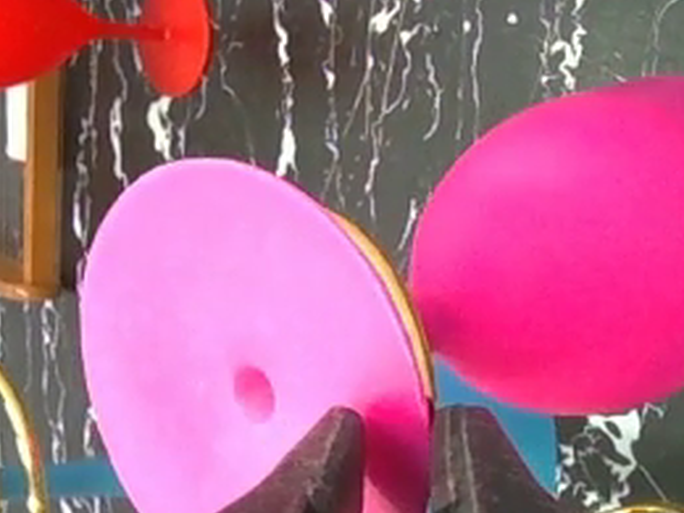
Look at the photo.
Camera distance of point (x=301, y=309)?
15.9 cm.
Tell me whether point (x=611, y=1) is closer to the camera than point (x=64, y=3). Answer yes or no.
Yes.
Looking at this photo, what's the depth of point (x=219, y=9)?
61.3 cm.
